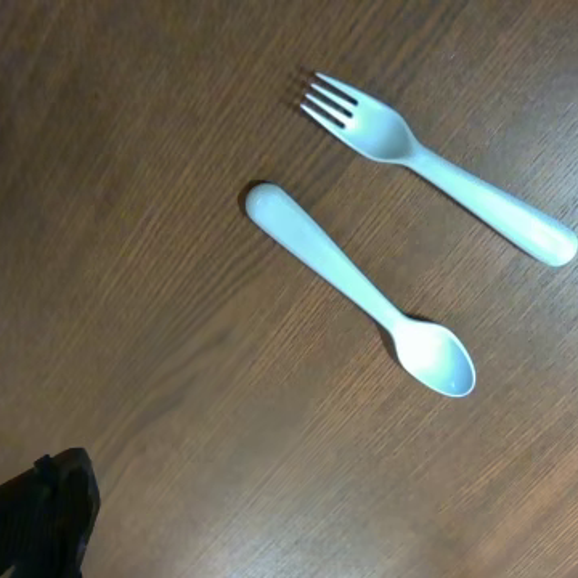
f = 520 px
Project the fingertip-to-pale fork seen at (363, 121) vector onto the approach axis: how long is it?
Answer: 18.9 centimetres.
how much do i slide the jaws over and up or down so they're lined up on the pale fork
Answer: 0.7 centimetres to the right; 4.0 centimetres up.
